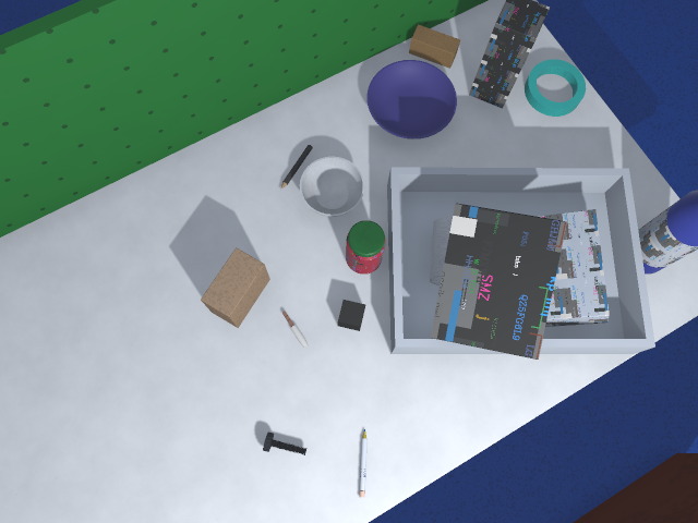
Does the camera see the jar at 364,246 from a shorter distance than pixel 112,4? Answer in JSON.
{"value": false}
Does the camera see pixel 392,117 from a shorter distance than the box at 236,288? Answer in JSON.
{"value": false}
Does the camera see pixel 431,113 from a shorter distance than pixel 646,464? Answer in JSON.
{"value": true}
Find the depth of pixel 606,350. Answer in centimetres. Answer in JSON.
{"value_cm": 98.5}
what's the real distance the box at 236,288 to the jar at 364,246
Answer in centimetres. Answer in JSON.
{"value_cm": 20.7}
Could you tell me how far apart pixel 553,193 and pixel 392,117 really are (centimetres)? Answer in JSON.
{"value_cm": 32.1}
